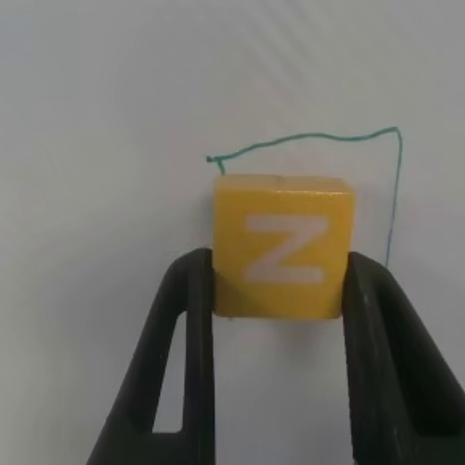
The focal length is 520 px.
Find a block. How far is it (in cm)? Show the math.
Pixel: (283, 215)
Endpoints: (214, 246), (348, 246)
Apparent size = 348 − 214 = 134 px
Actual size ≈ 3.0 cm
Distance = focal length × actual size / apparent size = 520 × 3.0 / 134 = 11.6 cm
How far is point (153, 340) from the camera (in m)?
0.101
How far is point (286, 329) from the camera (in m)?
0.160
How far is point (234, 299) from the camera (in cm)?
12.2
